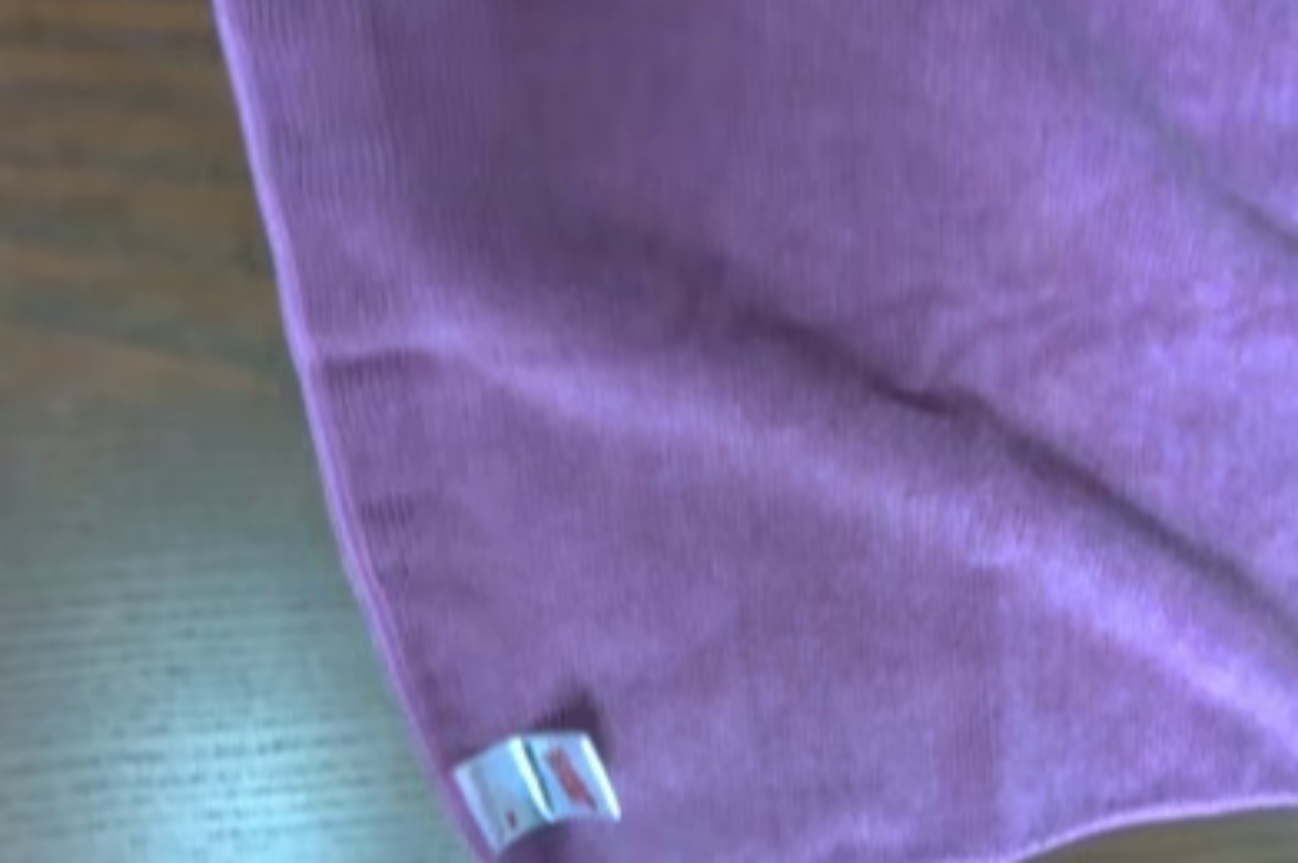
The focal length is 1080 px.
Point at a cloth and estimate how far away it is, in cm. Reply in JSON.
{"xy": [907, 313], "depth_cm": 23.9}
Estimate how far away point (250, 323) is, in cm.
20.5
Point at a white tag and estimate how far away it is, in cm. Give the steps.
Pixel: (532, 781)
Endpoints: (468, 805), (602, 768)
Apparent size = sqrt((602 - 468)^2 + (805 - 768)^2) = 139 px
Real size ≈ 3.0 cm
Depth = focal length * real size / apparent size = 1080 * 3.0 / 139 = 23.3 cm
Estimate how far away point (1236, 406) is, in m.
0.263
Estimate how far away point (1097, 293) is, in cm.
24.9
